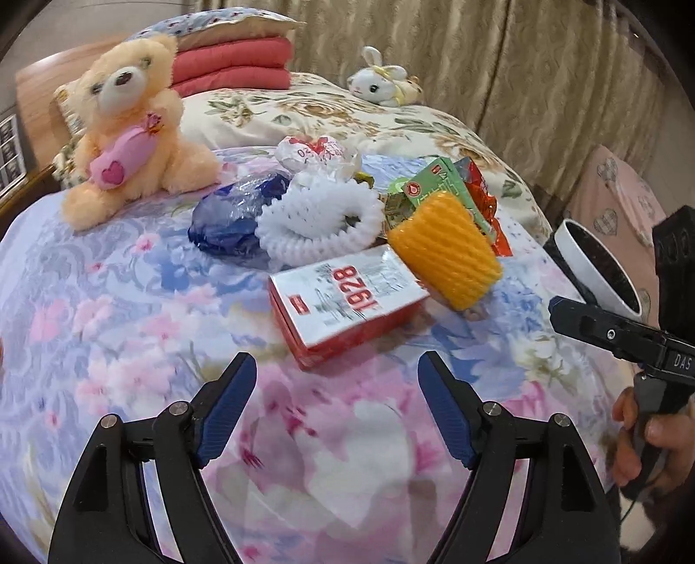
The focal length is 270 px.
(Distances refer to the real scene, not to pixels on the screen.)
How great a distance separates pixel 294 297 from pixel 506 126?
71.47 inches

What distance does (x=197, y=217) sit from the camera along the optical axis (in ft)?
0.561

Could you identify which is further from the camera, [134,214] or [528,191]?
[528,191]

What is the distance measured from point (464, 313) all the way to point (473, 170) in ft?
0.536

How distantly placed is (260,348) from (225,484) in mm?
81

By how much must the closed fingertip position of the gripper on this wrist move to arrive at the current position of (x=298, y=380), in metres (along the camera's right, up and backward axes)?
(-0.019, -0.017, -0.009)

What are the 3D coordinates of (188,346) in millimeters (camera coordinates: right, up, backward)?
(-88, -37, -141)

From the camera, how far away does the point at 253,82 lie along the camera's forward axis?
601mm

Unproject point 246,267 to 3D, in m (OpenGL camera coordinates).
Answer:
(-0.065, 0.013, -0.191)

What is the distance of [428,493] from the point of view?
101 mm

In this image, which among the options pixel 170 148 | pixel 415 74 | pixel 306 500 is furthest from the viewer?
pixel 415 74

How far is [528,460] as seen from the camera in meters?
0.109

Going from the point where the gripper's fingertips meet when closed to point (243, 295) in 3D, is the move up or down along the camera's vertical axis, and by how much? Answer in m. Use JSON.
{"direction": "up", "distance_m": 0.028}

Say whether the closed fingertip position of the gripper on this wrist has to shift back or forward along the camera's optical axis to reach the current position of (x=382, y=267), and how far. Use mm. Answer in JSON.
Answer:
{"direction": "forward", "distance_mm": 35}

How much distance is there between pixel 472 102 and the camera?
1.155 meters

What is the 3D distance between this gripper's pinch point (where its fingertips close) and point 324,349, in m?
0.009

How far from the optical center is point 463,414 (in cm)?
6.9

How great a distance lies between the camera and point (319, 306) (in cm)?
14.1

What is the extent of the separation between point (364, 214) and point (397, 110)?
2.079 ft

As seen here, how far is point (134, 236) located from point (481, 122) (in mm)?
1753

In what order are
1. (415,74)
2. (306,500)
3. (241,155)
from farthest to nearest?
1. (415,74)
2. (241,155)
3. (306,500)

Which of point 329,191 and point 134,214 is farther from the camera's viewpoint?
point 134,214

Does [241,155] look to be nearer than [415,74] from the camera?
Yes

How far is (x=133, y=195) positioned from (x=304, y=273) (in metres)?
0.246

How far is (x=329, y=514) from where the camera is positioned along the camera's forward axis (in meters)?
0.092

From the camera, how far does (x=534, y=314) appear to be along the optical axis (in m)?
0.197

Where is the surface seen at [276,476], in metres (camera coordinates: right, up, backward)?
(-0.028, -0.091, -0.102)
